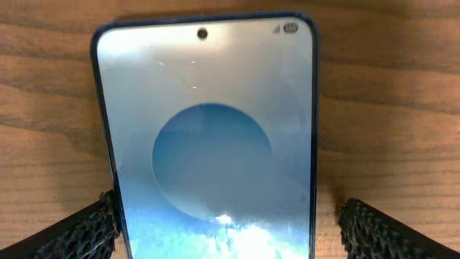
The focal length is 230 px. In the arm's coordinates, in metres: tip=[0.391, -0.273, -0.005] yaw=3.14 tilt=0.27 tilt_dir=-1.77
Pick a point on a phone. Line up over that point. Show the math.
Phone: at (206, 78)
Going straight down, the gripper lands at: (229, 212)
Error right in the picture ≈ -0.008 m
Error up in the picture ≈ 0.053 m
Picture right, in the arm's axes = (cos(yaw), sin(yaw)) = (cos(3.14), sin(3.14)) = (-1.000, 0.002)
Picture up, in the arm's axes = (-sin(yaw), cos(yaw)) = (-0.002, -1.000)
Move = error right · picture right + error up · picture up = -0.008 · (-1.000, 0.002) + 0.053 · (-0.002, -1.000) = (0.008, -0.053) m
New position = tip + move = (0.391, -0.273) + (0.008, -0.053) = (0.399, -0.326) m
Length of the move = √(0.008² + (-0.053)²) = 0.054 m
Lined up already (within 0.02 m)? 0.054 ≥ 0.02, so no
